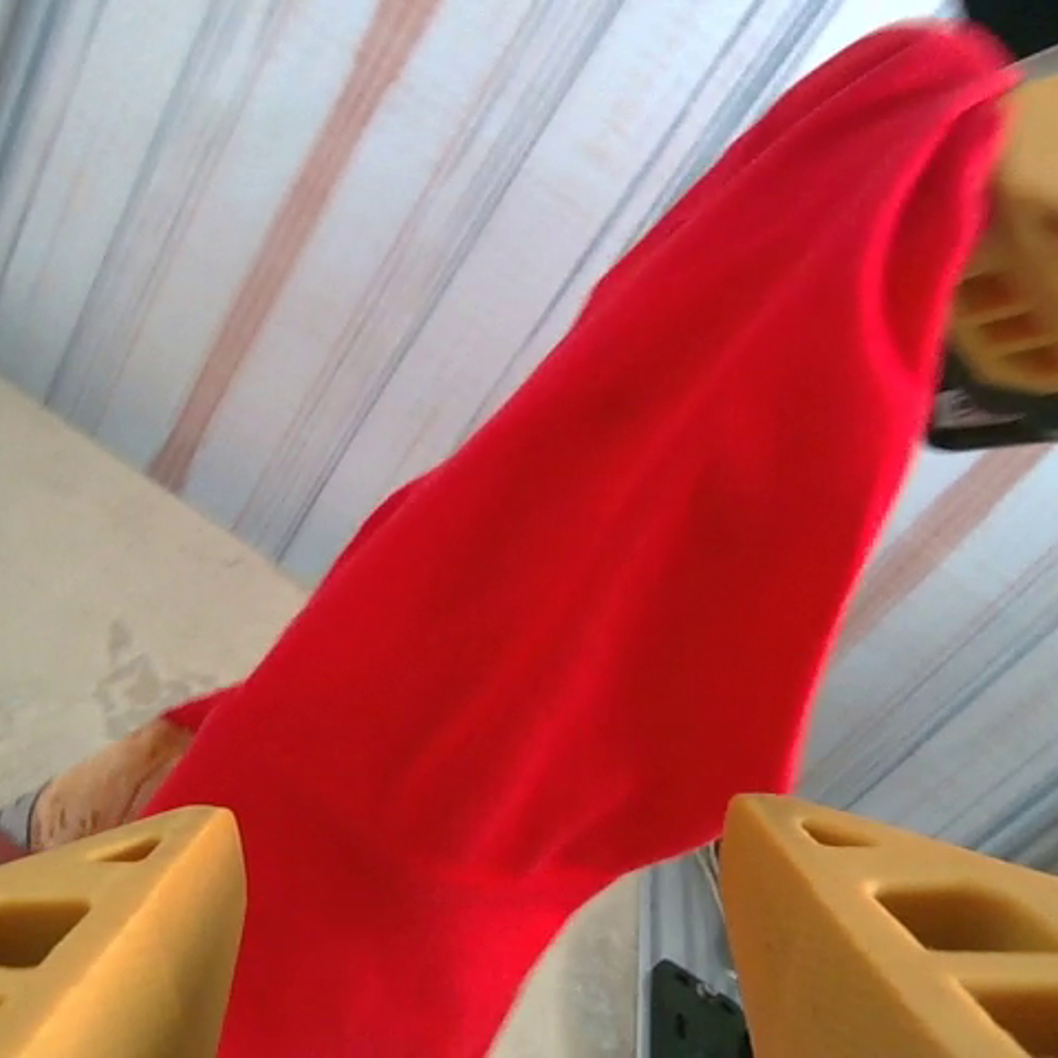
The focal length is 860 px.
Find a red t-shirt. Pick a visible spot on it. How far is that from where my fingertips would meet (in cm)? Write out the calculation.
Where the fingertips would meet: pixel (474, 836), depth ≈ 9.4 cm
Red t-shirt: pixel (655, 549), depth ≈ 12.0 cm
Ahead = object depth - fingertip depth = 12.0 - 9.4 = 2.6 cm
Right of the fingertips ≈ 2.5 cm
Down from the fingertips ≈ -3.1 cm
Total distance = sqrt(ahead^2 + right^2 + down^2) = sqrt(2.6^2 + 2.5^2 + (-3.1)^2) = 4.8 cm
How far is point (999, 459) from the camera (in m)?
0.610
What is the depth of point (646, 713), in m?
0.126
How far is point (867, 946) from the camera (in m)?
0.062
